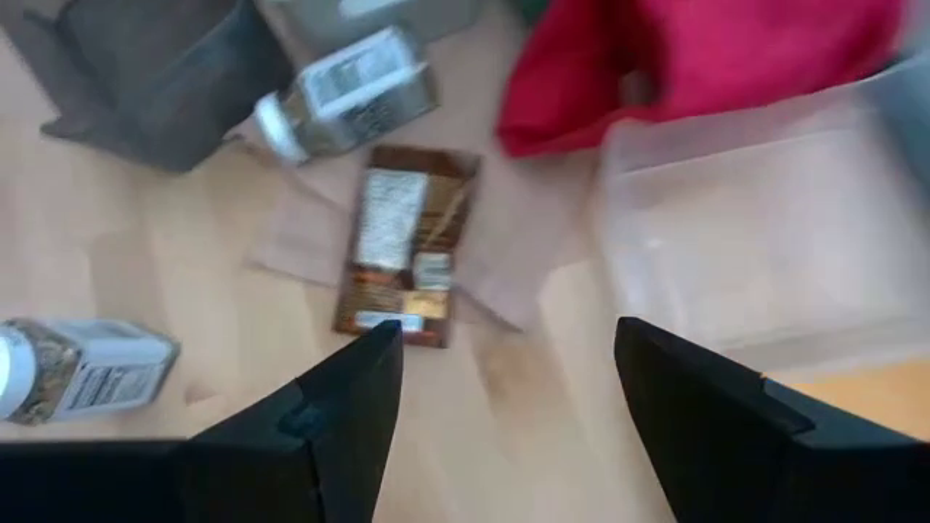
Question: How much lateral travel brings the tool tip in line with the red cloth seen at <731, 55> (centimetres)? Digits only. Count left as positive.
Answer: -10.9

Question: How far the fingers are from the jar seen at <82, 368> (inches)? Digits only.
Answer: 9.6

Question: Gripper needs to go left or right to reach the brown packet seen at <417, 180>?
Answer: left

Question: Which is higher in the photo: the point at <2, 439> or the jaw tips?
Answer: the jaw tips

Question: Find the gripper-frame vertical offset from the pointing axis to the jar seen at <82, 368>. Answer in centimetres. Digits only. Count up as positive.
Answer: -7.8

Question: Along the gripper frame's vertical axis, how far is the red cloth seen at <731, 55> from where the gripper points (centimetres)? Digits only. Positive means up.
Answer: 6.8

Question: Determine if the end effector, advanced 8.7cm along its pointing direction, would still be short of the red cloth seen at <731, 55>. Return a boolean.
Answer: true

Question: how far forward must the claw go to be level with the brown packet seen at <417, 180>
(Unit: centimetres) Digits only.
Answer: 20.6

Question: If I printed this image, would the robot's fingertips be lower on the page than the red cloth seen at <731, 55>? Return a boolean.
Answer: true

